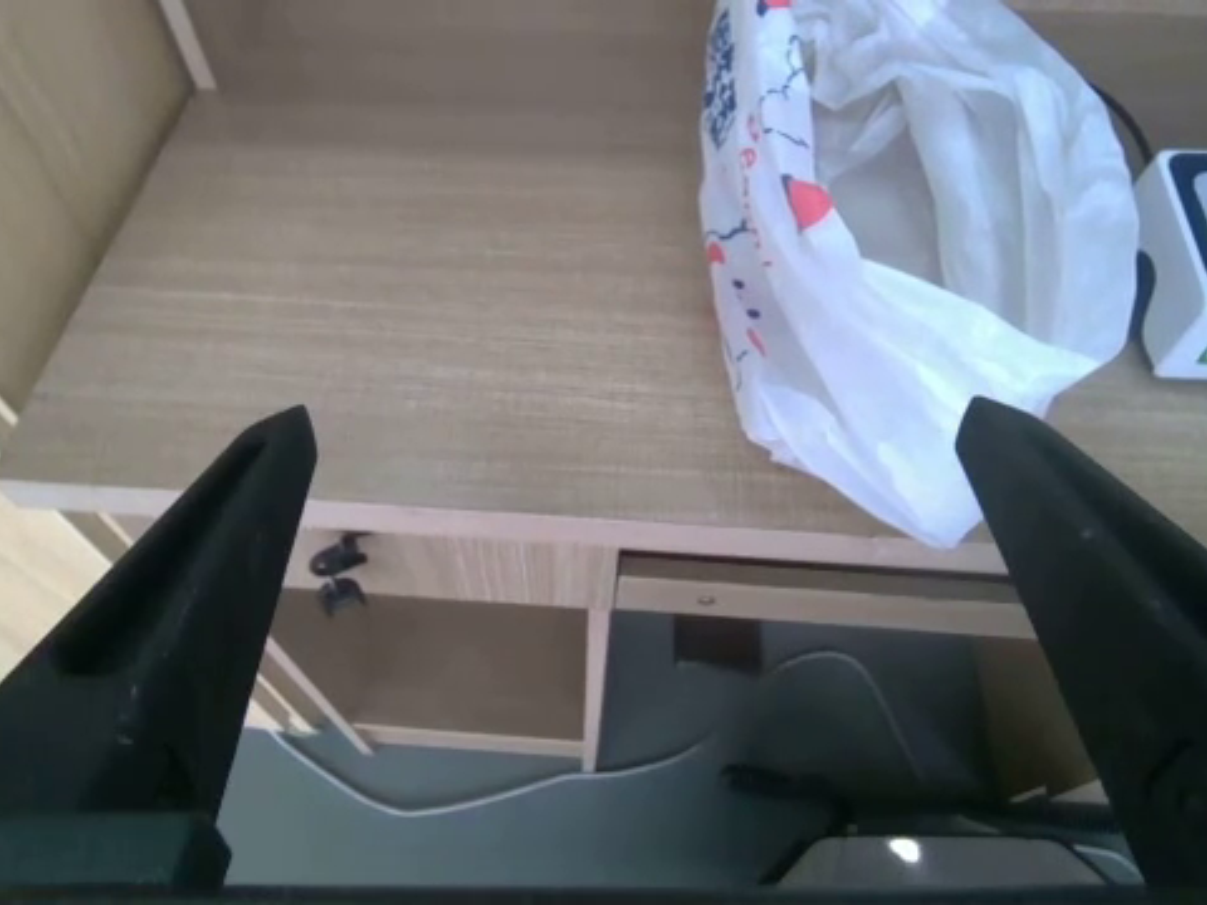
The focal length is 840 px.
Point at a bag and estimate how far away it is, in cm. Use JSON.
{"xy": [921, 204], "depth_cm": 48.9}
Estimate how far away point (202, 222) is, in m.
0.503
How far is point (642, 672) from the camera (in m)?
1.064
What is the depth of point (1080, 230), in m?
0.376
